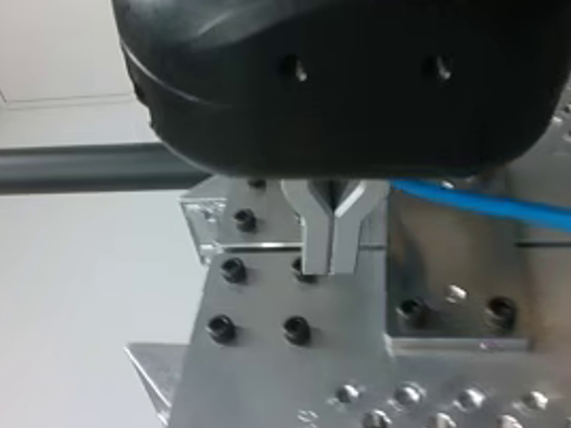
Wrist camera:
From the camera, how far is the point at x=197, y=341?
0.246 m
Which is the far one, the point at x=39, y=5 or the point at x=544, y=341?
the point at x=39, y=5
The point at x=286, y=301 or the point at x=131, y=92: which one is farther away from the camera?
the point at x=131, y=92
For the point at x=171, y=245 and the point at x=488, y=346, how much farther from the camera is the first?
1.057 m
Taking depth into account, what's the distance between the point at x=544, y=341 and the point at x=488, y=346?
0.019 m
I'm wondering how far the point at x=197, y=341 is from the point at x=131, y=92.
1.514 m
